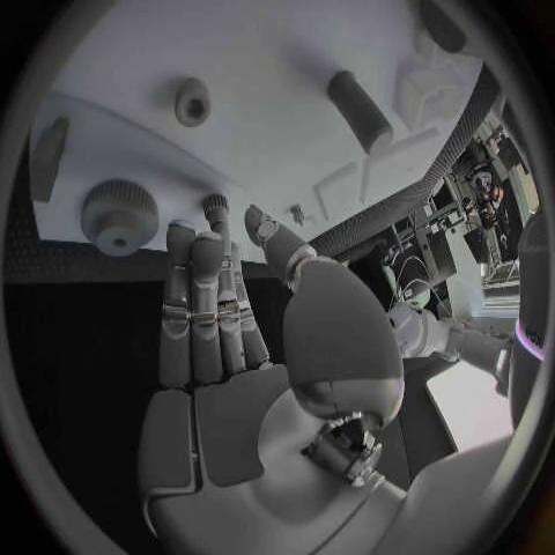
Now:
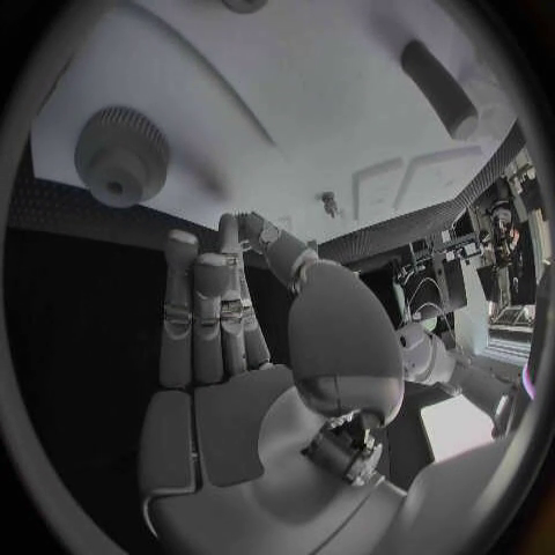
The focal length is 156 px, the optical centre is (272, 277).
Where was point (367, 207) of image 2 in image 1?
[334, 208]
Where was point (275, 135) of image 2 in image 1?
[239, 180]
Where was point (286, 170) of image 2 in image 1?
[254, 198]
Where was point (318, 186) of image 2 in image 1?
[286, 202]
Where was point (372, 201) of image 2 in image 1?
[338, 202]
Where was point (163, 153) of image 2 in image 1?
[156, 209]
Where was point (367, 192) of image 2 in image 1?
[329, 197]
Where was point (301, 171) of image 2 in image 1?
[267, 195]
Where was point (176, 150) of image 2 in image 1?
[165, 203]
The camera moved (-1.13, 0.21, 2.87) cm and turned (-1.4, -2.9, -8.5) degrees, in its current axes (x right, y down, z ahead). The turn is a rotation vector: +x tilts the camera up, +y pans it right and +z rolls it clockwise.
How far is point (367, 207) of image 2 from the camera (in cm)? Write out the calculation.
In image 1: (334, 208)
Lens distortion: too large to triangulate
Depth by eye ≈ 17.2 cm
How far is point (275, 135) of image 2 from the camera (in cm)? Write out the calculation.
In image 1: (239, 180)
Lens distortion: too large to triangulate
Depth by eye ≈ 7.1 cm
